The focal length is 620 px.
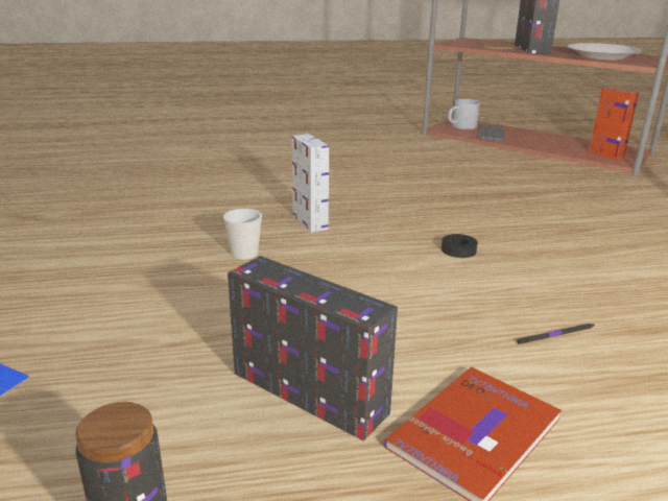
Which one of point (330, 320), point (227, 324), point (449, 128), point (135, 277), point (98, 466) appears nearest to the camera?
point (98, 466)

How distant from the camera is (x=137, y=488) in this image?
1.777 feet

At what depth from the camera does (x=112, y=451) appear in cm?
51.8

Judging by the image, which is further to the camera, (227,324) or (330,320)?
(227,324)

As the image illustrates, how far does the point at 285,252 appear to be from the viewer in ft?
3.800

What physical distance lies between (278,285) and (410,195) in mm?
759

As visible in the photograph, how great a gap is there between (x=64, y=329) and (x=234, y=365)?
0.287 metres

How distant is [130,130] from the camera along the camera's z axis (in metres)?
1.888

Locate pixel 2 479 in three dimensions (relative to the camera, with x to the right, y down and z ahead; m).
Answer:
(-0.352, 0.243, 0.660)

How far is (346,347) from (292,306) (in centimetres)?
7.9

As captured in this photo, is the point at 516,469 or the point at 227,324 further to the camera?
the point at 227,324

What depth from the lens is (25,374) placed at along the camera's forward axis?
32.27 inches

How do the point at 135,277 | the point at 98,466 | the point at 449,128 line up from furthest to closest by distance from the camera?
the point at 449,128 > the point at 135,277 > the point at 98,466

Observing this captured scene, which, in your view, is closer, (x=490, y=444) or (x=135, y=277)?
(x=490, y=444)

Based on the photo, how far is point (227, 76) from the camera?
8.803 ft

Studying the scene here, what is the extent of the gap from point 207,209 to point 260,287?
651mm

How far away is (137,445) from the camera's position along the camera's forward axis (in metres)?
0.529

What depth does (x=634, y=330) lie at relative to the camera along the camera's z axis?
3.071ft

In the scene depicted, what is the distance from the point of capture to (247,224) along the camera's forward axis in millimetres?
1091

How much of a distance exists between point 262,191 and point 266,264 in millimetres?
686

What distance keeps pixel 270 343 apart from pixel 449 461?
9.72 inches

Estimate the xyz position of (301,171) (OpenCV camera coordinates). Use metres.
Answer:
(-0.065, -0.155, 1.225)

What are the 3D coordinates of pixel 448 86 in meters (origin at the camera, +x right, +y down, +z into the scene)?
(0.472, -0.679, 2.567)
